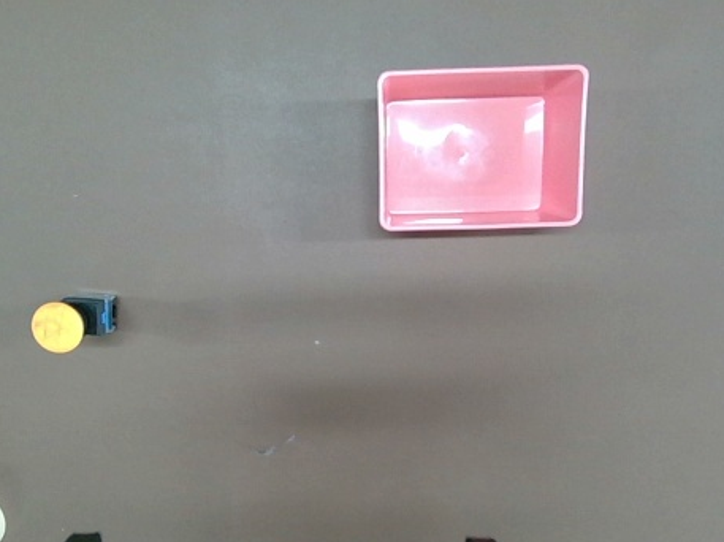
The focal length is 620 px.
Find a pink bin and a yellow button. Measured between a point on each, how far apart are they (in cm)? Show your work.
Pink bin: pixel (479, 145), depth ~ 49.5 cm
Yellow button: pixel (57, 324), depth ~ 45.5 cm
Offset across the image ~ 35.4 cm
Depth offset = 49.5 - 45.5 = 4.0 cm
Total distance = sqrt(offset across the image**2 + depth offset**2) = sqrt(35.4**2 + 4.0**2) = 35.6 cm
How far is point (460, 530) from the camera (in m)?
0.567
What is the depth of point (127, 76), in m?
0.493
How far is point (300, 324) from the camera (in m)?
0.531
